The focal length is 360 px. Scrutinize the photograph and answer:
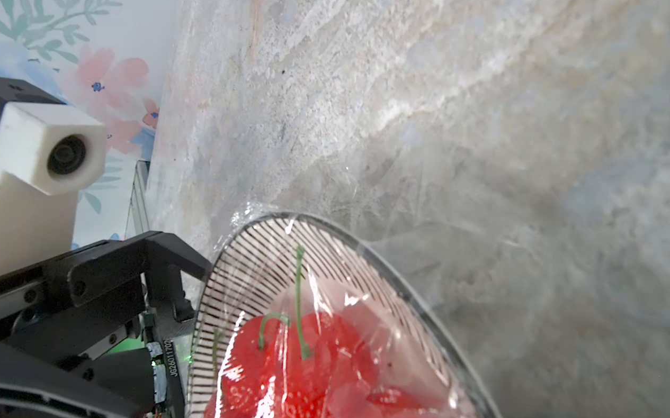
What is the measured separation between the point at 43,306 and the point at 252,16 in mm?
194

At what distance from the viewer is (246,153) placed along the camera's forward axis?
24.5 cm

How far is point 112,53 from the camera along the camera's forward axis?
468 millimetres

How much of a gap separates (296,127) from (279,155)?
2.0cm

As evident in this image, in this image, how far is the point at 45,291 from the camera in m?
0.189

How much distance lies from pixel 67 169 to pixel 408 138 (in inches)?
6.10

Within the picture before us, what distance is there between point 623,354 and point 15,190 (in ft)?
0.745

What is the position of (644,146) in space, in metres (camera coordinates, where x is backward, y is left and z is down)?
(-0.073, -0.069, -0.013)

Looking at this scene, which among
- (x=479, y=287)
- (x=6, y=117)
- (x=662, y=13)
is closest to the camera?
(x=662, y=13)

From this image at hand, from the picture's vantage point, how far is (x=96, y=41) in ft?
1.498

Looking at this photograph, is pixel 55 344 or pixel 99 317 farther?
pixel 99 317

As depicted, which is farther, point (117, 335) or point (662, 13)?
point (117, 335)

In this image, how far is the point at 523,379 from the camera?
91 millimetres

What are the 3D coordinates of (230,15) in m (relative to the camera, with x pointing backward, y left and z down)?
(-0.278, 0.073, -0.129)

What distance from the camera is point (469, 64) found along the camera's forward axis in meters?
0.111

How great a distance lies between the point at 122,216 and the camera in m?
0.592

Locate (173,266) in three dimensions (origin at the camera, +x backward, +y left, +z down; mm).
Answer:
(-234, 100, 35)

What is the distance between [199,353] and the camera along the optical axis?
216mm

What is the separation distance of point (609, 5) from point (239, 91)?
22.1cm

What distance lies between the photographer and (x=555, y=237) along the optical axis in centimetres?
8.7

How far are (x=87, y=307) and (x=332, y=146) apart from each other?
0.515 ft

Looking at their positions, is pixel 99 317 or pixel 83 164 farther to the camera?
pixel 99 317

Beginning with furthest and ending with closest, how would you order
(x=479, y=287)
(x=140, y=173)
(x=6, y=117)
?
(x=140, y=173)
(x=6, y=117)
(x=479, y=287)
